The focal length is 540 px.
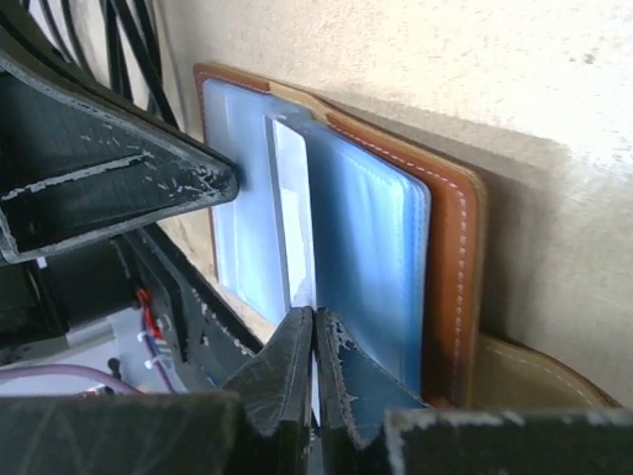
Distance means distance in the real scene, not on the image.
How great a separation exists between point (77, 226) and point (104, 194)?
15 mm

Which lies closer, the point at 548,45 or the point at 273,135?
the point at 548,45

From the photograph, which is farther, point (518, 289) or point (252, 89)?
point (252, 89)

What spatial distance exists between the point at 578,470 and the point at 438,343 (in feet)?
0.335

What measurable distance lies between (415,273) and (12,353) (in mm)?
341

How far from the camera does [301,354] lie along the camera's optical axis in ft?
0.341

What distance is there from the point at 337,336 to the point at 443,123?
53mm

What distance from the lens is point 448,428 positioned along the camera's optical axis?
3.3cm

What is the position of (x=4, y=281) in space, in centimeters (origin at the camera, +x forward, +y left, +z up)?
(36.8, 21.4, -3.0)

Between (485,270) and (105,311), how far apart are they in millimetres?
364

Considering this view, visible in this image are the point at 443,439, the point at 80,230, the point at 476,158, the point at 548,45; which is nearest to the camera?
the point at 443,439

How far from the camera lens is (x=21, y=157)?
0.603ft

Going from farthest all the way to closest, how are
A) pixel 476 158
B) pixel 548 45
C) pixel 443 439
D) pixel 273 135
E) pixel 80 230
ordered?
pixel 80 230, pixel 273 135, pixel 476 158, pixel 548 45, pixel 443 439

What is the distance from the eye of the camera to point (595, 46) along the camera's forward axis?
87 millimetres

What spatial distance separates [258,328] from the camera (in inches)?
10.75

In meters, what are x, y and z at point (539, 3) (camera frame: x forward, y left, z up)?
(0.092, -0.039, 0.041)

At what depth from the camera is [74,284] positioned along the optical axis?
1.325 ft

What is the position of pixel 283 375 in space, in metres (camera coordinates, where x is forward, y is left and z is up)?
(0.092, 0.006, -0.024)

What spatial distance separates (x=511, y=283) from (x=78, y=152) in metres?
0.149

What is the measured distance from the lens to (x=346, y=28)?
0.138 meters

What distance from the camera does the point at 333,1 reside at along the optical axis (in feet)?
0.455

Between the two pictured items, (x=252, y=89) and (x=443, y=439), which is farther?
(x=252, y=89)

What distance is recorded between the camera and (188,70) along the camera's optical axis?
239 millimetres
